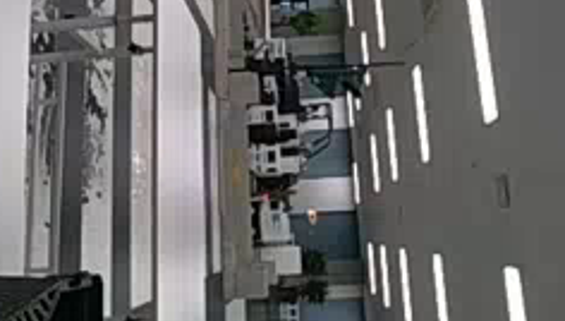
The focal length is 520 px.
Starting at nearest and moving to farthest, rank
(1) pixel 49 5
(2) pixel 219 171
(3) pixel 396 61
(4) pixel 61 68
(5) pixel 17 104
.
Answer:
(5) pixel 17 104, (4) pixel 61 68, (1) pixel 49 5, (2) pixel 219 171, (3) pixel 396 61

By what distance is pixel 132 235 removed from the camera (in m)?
3.31

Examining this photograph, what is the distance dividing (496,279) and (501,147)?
112.4cm

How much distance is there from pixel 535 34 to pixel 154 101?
10.208 ft

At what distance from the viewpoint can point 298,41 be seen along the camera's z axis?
338.13 inches

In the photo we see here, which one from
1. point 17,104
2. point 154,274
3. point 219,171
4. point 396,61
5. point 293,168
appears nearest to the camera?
point 17,104

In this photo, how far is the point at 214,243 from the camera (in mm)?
6050

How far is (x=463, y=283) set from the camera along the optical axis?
5.44 m

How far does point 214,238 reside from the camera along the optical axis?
19.901ft

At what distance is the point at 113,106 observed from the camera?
10.088 feet

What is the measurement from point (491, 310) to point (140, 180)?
3.23 meters

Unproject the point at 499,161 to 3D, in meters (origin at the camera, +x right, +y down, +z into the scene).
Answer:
(1.755, 0.002, 4.355)

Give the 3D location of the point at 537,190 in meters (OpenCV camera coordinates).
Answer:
(1.763, 0.201, 3.738)

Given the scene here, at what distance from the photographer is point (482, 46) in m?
4.46

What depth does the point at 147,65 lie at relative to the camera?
382.1 centimetres

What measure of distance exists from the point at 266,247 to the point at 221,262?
9.785 feet

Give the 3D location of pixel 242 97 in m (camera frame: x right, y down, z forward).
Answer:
(-0.541, -0.858, 6.937)

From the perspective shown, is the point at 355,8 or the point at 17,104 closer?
the point at 17,104

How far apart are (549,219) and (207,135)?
3.57 meters

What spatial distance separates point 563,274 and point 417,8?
4.10 metres

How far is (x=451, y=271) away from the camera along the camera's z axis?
5779 mm

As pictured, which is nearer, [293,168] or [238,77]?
[238,77]

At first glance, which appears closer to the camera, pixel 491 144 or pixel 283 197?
pixel 491 144
